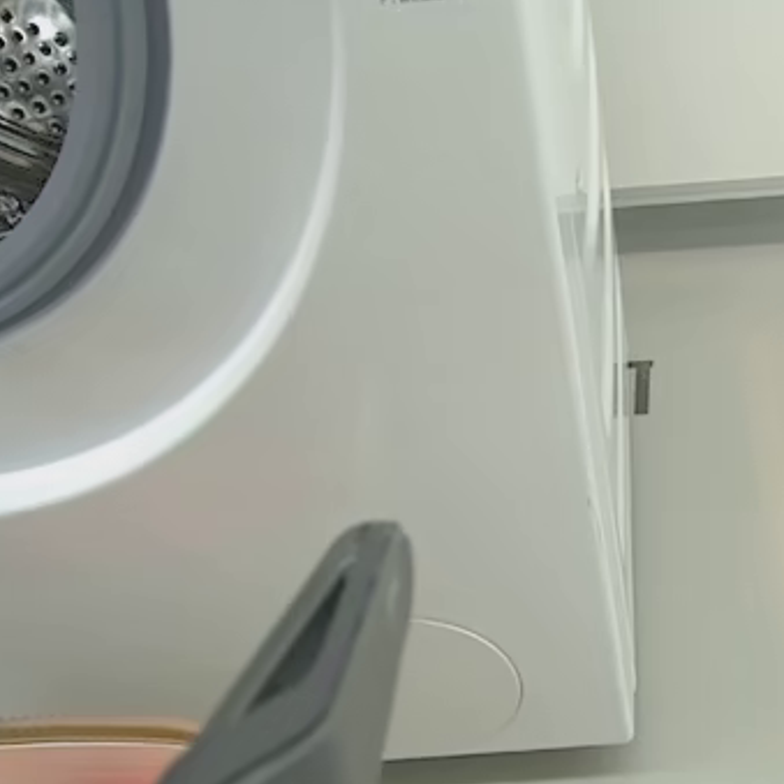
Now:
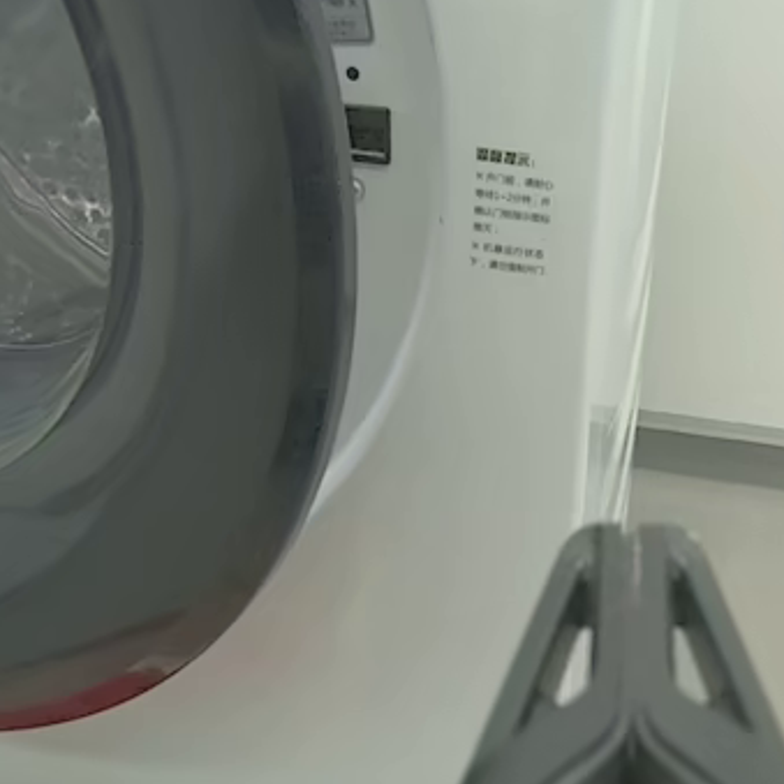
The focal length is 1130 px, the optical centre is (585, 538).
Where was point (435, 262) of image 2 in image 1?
[341, 7]
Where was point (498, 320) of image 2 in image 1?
[423, 58]
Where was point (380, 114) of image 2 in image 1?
out of view
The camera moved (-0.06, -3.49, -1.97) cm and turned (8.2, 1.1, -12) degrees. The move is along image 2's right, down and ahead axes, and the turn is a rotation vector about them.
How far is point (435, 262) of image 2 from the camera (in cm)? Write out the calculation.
In image 1: (341, 7)
Lens distortion: small
Corrected for the turn = (341, 7) rotated by (-8.2, -1.1, 12) degrees = (426, 153)
Disparity in y = 153 - 262 = -109 px
Pixels from centre = 153 - 538 = -385 px
Depth = (focal length × move down - pixels from centre × move ahead) / disparity = (1130 × (-3.49) - (-385) × (-1.97)) / (-109) = (-3943.7 - 758.45) / (-109) = -4702.15 / (-109) = 43.1 cm
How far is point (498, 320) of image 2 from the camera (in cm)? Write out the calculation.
In image 1: (423, 58)
Lens distortion: small
Corrected for the turn = (423, 58) rotated by (-8.2, -1.1, 12) degrees = (492, 214)
Disparity in y = 214 - 320 = -106 px
Pixels from centre = 214 - 538 = -324 px
Depth = (focal length × move down - pixels from centre × move ahead) / disparity = (1130 × (-3.49) - (-324) × (-1.97)) / (-106) = (-3943.7 - 638.28) / (-106) = -4581.98 / (-106) = 43.2 cm
